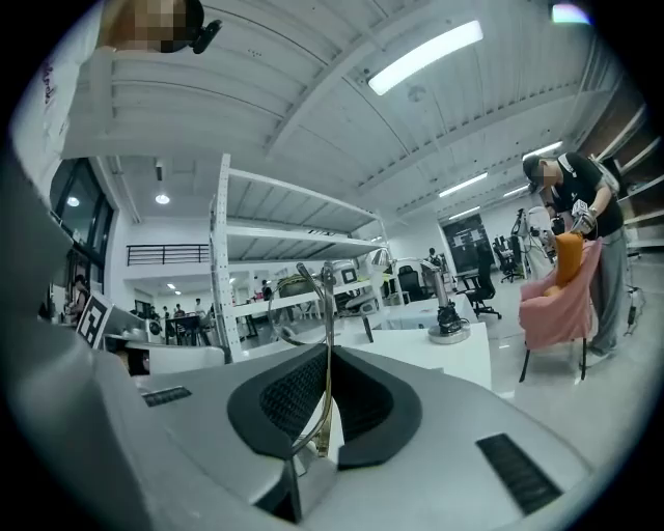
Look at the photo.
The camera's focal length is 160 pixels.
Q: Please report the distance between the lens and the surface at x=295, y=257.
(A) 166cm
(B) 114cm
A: A
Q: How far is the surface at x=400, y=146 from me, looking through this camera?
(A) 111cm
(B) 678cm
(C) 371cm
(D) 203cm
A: D
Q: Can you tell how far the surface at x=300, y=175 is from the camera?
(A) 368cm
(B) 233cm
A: B
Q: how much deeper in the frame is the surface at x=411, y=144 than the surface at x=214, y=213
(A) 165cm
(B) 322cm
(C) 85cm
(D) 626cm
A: C
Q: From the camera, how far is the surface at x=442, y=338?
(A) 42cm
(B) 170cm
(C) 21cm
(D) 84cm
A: A
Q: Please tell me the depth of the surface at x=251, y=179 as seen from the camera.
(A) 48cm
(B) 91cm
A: B
